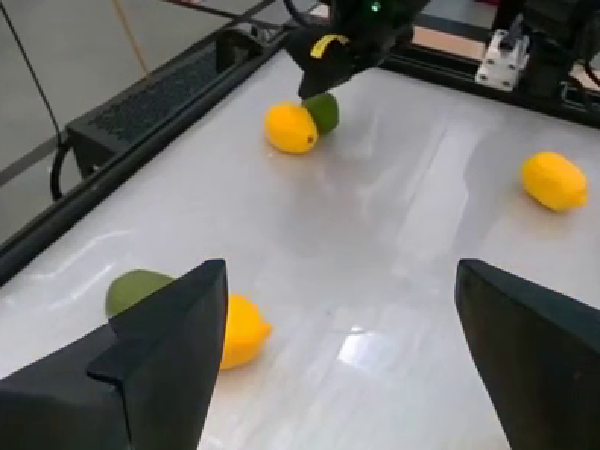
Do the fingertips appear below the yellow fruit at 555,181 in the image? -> yes
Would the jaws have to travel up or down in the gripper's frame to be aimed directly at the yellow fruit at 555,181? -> down
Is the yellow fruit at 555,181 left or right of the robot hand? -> right
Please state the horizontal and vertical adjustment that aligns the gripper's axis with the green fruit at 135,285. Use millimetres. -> left by 128; down by 122
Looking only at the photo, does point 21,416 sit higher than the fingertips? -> no
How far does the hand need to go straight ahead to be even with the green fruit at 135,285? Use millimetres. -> 219
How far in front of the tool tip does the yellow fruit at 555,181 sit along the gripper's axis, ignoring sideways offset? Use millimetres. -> 366
